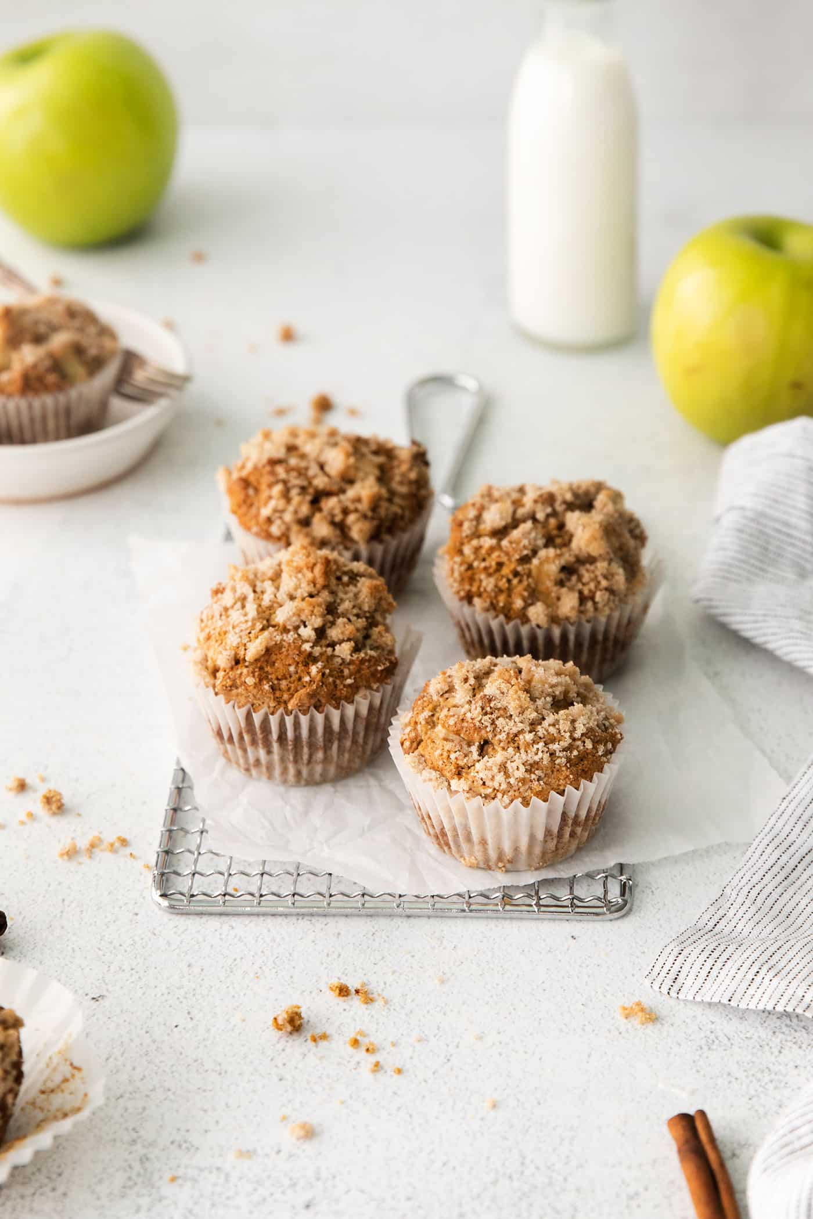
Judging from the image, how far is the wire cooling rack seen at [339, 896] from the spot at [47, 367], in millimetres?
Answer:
They're about 287mm apart.
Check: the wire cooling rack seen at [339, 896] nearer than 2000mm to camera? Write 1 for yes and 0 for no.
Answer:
1
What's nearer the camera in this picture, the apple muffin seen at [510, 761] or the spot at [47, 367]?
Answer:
The apple muffin seen at [510, 761] is the nearer one.
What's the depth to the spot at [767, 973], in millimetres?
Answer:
It's about 629mm away.
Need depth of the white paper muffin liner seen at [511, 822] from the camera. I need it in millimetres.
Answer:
Maybe 659mm.
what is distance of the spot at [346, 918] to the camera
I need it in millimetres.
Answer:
667mm, roughly.
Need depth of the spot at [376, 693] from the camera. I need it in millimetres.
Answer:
About 704mm from the camera.
